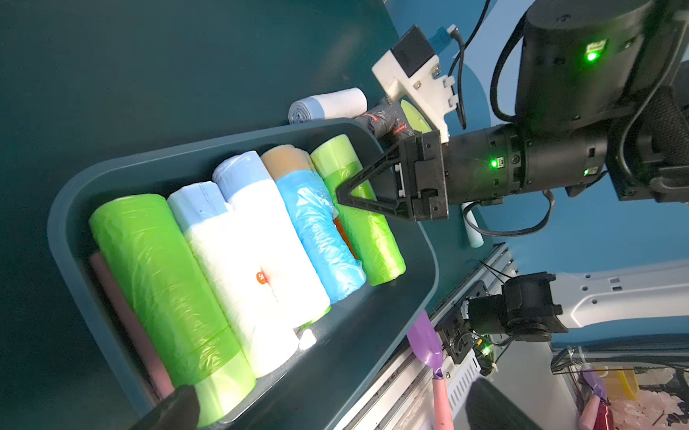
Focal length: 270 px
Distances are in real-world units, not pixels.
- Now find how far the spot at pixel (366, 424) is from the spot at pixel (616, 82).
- 35.9 cm
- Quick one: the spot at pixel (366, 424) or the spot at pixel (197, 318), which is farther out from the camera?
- the spot at pixel (366, 424)
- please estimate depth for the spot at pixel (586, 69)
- 16.3 cm
